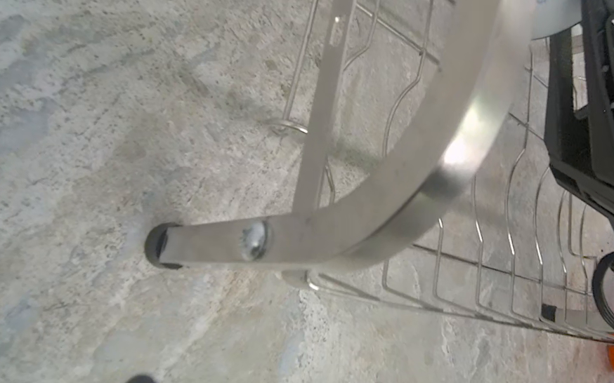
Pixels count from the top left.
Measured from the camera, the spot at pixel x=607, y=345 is 43.3 centimeters away.
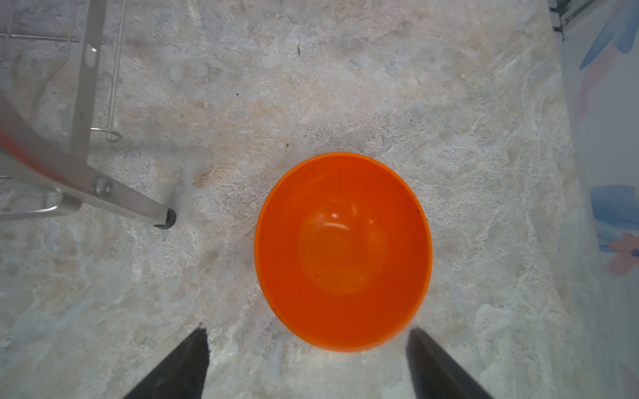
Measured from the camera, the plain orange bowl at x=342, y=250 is 18.4 centimeters away.
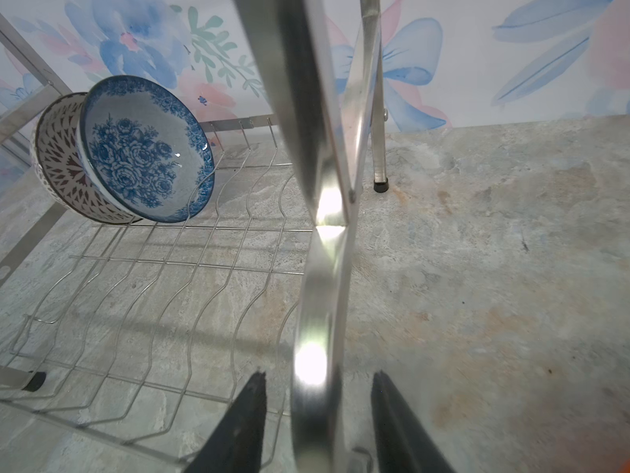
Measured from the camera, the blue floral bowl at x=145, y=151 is 25.9 centimeters away.
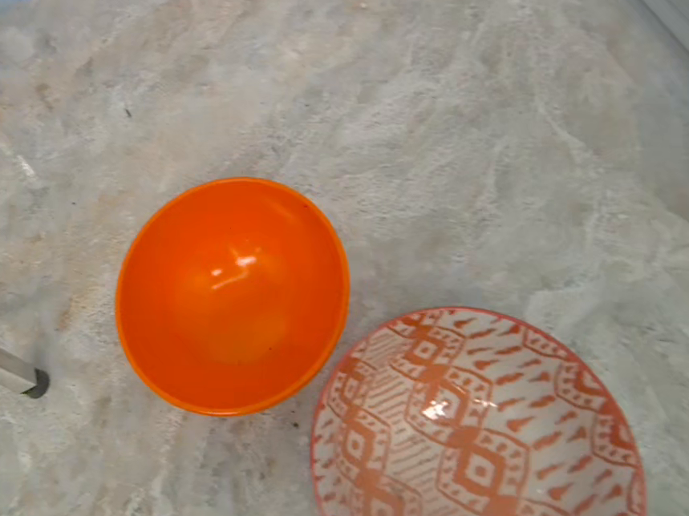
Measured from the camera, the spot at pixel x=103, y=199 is 34.4 centimeters away.
